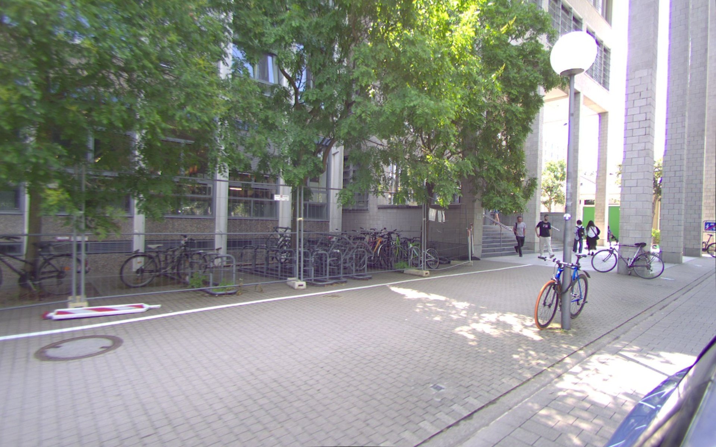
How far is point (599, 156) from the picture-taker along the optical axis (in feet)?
83.3

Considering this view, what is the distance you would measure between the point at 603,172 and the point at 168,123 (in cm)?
2808

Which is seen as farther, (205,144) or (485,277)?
(485,277)

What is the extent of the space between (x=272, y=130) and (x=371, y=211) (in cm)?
1217

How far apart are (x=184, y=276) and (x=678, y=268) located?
581 inches

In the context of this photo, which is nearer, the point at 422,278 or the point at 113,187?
the point at 113,187

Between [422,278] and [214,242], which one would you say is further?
[214,242]

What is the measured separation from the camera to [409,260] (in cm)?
994

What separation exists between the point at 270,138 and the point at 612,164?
2683 centimetres

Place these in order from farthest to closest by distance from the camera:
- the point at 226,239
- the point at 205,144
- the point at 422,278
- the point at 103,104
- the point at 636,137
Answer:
1. the point at 226,239
2. the point at 636,137
3. the point at 422,278
4. the point at 205,144
5. the point at 103,104

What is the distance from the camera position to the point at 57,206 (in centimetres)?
418

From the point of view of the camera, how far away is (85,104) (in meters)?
4.57

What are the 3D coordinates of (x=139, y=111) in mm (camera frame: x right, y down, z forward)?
(-2841, -1375, 4913)

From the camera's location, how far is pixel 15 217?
10365 mm

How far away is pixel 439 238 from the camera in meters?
15.7

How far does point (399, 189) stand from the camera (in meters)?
8.55

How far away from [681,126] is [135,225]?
20.1 meters

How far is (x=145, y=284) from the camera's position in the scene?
739 centimetres

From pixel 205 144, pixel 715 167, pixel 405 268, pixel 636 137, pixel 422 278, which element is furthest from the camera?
pixel 715 167

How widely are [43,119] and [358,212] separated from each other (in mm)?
15712

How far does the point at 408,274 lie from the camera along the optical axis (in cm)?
940

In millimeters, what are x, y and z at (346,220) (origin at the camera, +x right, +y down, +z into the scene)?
(-385, 61, 20475)

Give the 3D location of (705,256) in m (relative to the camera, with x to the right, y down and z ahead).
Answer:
(16.25, 1.65, 17.06)
